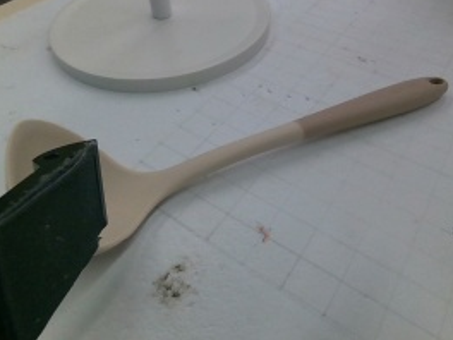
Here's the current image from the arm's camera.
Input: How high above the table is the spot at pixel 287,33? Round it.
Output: 0 in
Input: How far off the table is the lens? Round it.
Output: 7 in
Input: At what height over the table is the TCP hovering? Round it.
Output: 4 in
